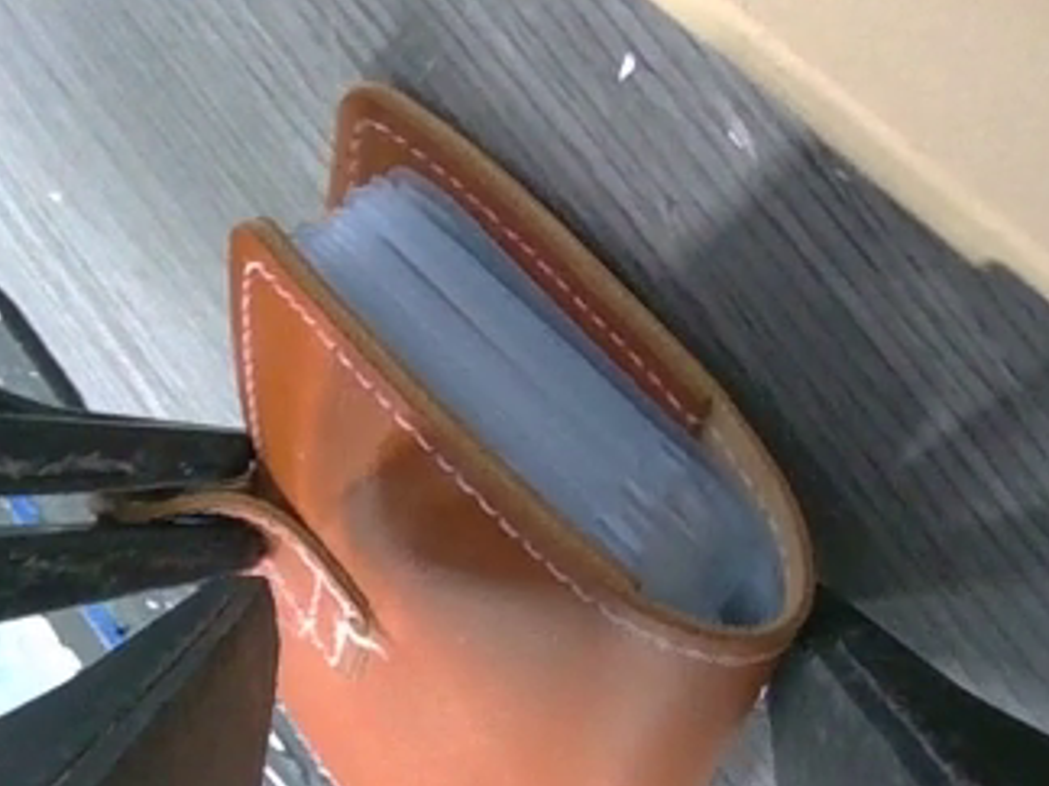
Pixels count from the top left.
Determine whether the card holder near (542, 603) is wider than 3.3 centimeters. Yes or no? Yes.
